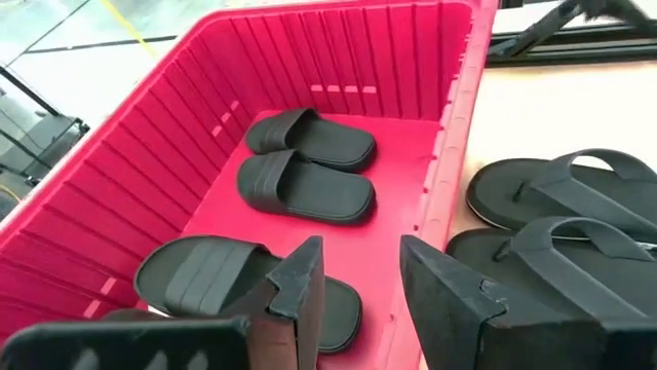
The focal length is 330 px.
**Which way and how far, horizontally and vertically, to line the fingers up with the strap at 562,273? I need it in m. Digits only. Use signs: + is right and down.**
(+0.210, +0.129)

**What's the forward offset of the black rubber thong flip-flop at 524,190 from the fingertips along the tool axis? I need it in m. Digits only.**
0.287

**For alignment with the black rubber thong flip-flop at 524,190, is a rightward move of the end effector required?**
Yes.

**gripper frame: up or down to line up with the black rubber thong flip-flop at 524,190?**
down

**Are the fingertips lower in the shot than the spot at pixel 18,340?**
No.

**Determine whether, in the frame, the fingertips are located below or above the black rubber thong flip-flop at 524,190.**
Below.

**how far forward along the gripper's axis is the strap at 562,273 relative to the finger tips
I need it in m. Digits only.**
0.172

